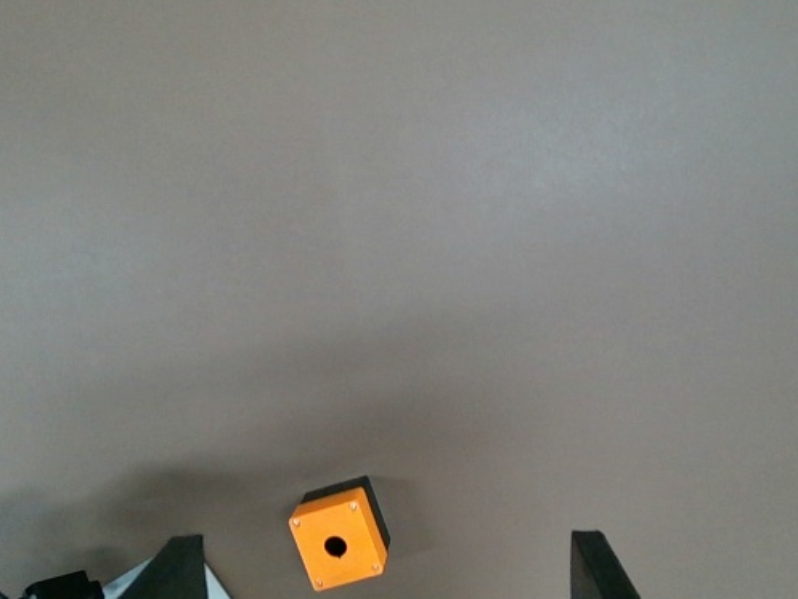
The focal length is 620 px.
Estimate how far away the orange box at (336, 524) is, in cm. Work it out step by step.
True size: about 9.4 cm
Endpoints: (326, 488), (354, 581)
Size in the image = sqrt((354 - 326)^2 + (581 - 488)^2) = 97 px
Depth = focal length * true size / size in the image = 620 * 9.4 / 97 = 60.1 cm
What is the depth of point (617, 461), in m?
0.627
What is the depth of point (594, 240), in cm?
59.5
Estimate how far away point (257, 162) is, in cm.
61.0
